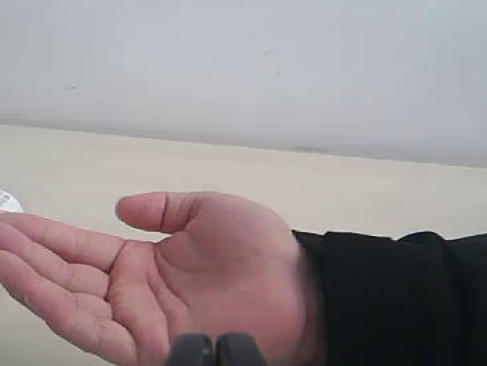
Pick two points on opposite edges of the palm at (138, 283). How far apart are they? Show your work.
Actual size ≈ 12.2 cm
Opposite edges: (10, 292), (308, 273)
Size in the image = √((308 − 10)² + (292 − 273)²) = 299 px
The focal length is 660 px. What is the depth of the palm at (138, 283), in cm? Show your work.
Distance from the camera = focal length × actual size / size in the image = 660 × 12.2 / 299 = 26.9 cm
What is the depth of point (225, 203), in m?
0.28
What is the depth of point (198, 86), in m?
0.66
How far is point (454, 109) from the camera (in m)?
0.68
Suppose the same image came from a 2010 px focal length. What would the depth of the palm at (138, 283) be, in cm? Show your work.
Distance from the camera = focal length × actual size / size in the image = 2010 × 12.2 / 299 = 82.0 cm
